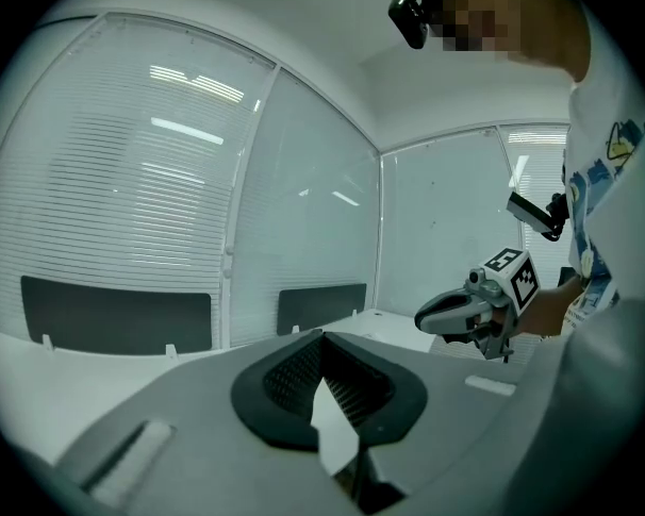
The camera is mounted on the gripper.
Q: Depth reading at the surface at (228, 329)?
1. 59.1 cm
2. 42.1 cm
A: 1
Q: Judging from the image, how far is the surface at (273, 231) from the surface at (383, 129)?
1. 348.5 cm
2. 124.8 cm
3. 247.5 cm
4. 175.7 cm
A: 4
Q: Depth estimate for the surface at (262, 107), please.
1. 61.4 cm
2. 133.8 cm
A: 1
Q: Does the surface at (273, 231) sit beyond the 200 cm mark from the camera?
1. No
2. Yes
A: 1
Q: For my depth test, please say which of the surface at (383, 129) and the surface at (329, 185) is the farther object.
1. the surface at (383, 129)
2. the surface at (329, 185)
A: 1
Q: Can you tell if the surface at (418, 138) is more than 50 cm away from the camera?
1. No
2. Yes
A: 2
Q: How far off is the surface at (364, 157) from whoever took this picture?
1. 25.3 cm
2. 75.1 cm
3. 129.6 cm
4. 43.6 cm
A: 3
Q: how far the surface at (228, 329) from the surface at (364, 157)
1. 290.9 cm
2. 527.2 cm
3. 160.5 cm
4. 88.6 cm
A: 3
